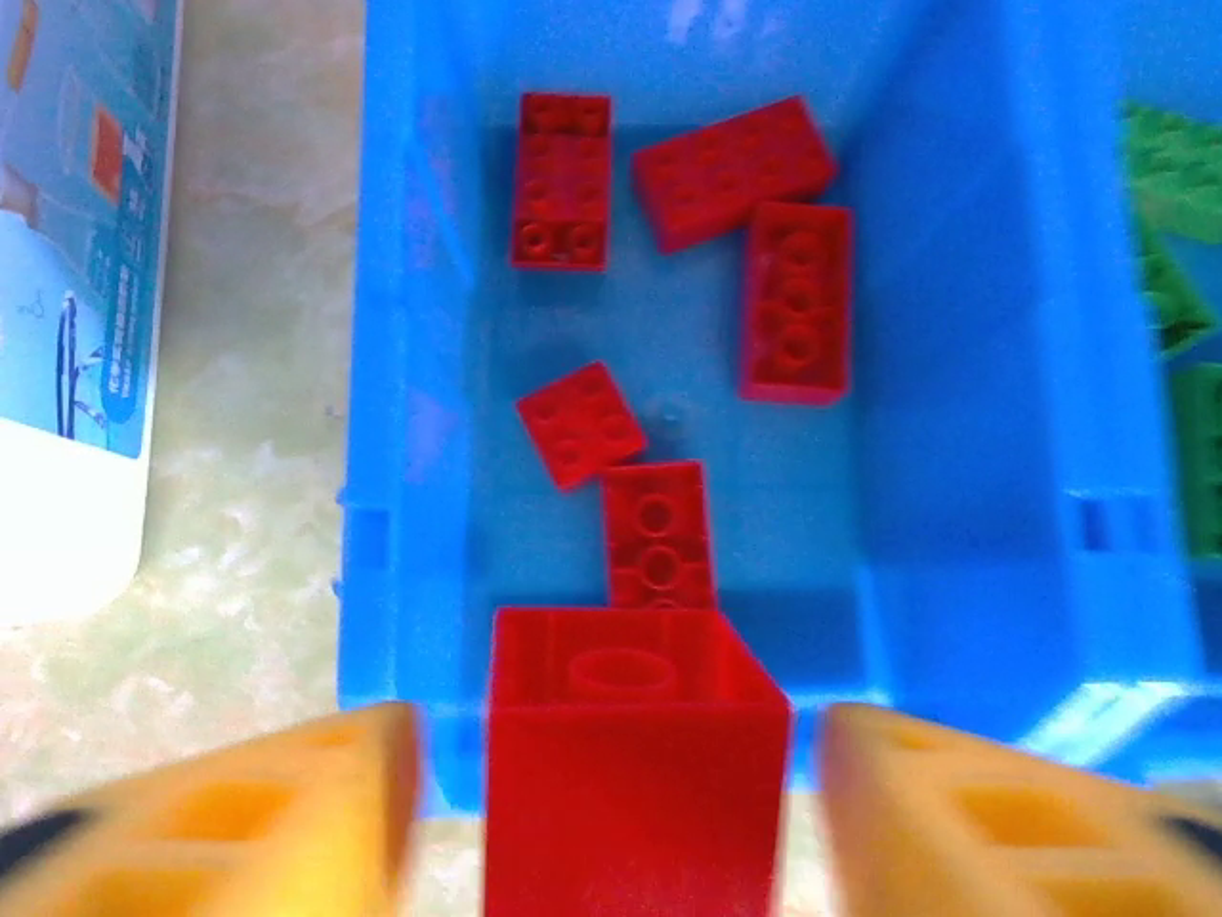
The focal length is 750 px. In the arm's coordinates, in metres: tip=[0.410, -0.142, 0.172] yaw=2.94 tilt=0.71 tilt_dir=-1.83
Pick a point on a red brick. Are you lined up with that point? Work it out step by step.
Red brick: pixel (636, 765)
Where the gripper would land if lowered straight down: (619, 692)
Offset right in the picture ~ 0.001 m
Offset up in the picture ~ -0.006 m
Picture right, in the arm's axes = (cos(yaw), sin(yaw)) = (cos(2.94), sin(2.94)) = (-0.980, 0.200)
Picture up, in the arm's axes = (-sin(yaw), cos(yaw)) = (-0.200, -0.980)
Move = offset right * picture right + offset up * picture up = 0.001 * (-0.980, 0.200) + (-0.006) * (-0.200, -0.980) = (0.000, 0.006) m
Goal = tip + move = (0.410, -0.142) + (0.000, 0.006) = (0.410, -0.136) m
Distance to move = sqrt(0.000**2 + 0.006**2) = 0.006 m
Lined up (within 0.02 m)? 0.006 < 0.02, so yes
